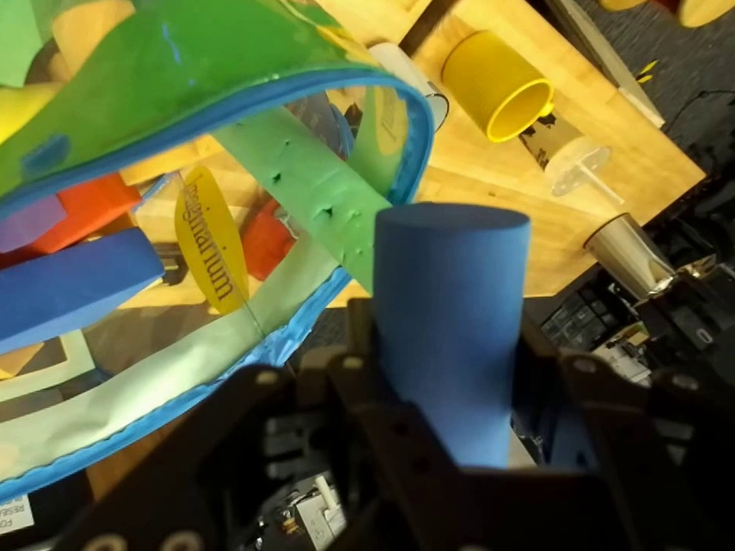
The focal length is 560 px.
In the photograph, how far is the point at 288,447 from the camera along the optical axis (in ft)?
0.376

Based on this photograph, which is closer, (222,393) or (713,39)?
(222,393)

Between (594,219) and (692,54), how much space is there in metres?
2.411

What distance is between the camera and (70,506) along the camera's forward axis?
2529mm

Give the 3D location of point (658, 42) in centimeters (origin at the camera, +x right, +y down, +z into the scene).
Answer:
(148.6, -119.5, 297.1)

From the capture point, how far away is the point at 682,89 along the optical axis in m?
3.612

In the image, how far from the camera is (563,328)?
6796 millimetres

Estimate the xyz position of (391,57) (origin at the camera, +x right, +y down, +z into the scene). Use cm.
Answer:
(2.3, -21.1, 54.3)

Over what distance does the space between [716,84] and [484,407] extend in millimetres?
4499

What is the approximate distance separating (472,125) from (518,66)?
233 millimetres

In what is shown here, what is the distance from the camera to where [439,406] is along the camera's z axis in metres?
0.138

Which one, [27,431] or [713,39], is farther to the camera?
[713,39]

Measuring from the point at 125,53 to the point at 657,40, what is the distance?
11.129ft

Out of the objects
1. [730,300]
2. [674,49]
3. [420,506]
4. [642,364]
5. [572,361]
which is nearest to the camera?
[420,506]

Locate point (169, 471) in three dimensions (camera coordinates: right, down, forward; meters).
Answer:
(-0.032, 0.032, 0.089)

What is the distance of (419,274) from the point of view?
0.131m

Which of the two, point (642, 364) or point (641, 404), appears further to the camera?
point (642, 364)

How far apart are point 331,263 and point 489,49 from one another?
39.0cm

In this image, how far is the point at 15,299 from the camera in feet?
0.953

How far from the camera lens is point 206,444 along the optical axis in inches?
3.77

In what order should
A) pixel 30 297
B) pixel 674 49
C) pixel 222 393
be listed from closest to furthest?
pixel 222 393 → pixel 30 297 → pixel 674 49

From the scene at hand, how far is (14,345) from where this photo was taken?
302 mm

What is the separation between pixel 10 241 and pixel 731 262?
6108 mm
